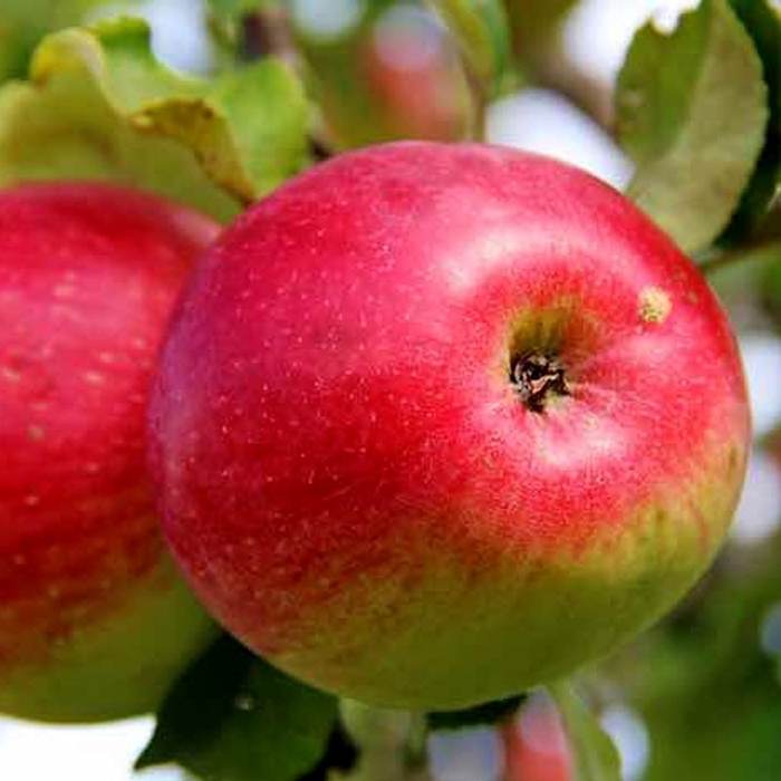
The straight-line distance between the apple calyx near 538,379 and the green leaf near 474,714 is 0.07 m.
To fit around the red apple near 445,424, the fingers should spread 0.07 m.
Comparing the green leaf near 474,714 and the red apple near 445,424, the smaller distance from the camera belongs to the red apple.
